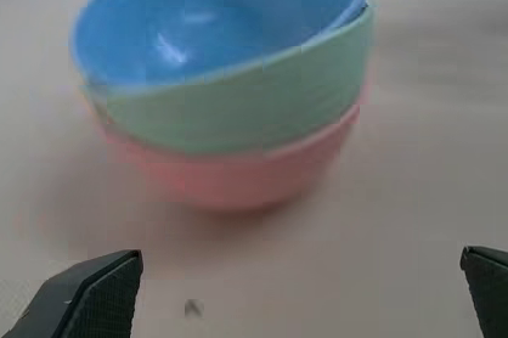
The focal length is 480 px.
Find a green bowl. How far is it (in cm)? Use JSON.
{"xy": [252, 94], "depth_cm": 16.8}
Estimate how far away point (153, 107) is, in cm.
17.3
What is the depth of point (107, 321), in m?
0.080
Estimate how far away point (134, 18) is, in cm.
25.0
